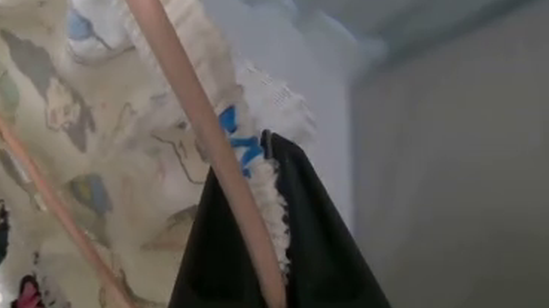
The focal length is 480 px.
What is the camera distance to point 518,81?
1.223 meters

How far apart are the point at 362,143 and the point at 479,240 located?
0.496 meters

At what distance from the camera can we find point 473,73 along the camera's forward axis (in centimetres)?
133.0

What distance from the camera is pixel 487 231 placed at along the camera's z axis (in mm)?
1187

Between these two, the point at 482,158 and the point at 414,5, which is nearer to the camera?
the point at 482,158

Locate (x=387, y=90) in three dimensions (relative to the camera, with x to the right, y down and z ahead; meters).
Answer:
(0.347, -0.199, 1.557)

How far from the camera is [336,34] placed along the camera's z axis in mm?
1720

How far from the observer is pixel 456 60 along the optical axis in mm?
1386

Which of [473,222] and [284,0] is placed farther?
[284,0]

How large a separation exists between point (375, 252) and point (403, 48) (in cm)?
76.0

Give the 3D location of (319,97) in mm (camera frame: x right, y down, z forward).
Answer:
(141, -185, 1608)

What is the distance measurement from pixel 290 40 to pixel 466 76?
551 mm

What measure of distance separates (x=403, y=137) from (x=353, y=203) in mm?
263

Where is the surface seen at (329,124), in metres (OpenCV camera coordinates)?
(0.174, -0.097, 1.605)

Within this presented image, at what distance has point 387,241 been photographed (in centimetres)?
140.0

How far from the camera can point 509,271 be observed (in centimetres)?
112.3

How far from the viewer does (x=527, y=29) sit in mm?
1245

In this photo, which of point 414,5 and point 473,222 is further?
point 414,5

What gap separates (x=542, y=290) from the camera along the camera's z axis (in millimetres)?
1064

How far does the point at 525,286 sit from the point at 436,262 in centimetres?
22.0

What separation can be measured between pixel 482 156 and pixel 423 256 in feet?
0.960
